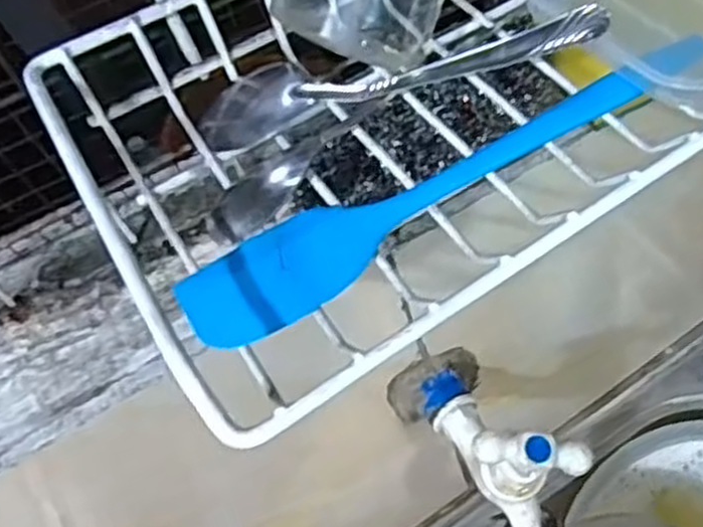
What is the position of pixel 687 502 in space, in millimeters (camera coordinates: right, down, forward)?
(263, 188, 573)

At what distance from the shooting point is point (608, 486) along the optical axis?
594 mm

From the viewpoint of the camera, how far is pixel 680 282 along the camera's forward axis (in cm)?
65.0

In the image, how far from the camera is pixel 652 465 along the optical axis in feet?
1.939

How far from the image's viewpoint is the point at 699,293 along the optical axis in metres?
0.644

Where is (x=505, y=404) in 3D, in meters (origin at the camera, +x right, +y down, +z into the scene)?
(0.110, 0.099, 0.538)

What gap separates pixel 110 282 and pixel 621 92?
238 mm

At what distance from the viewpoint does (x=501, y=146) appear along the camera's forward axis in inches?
10.92

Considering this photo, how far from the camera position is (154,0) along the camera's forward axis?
1.008 ft

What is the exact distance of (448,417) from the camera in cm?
42.7

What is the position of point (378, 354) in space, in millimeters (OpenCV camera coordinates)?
(9, 25, 217)

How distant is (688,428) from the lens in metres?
0.592

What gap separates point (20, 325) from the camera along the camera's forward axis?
372 millimetres
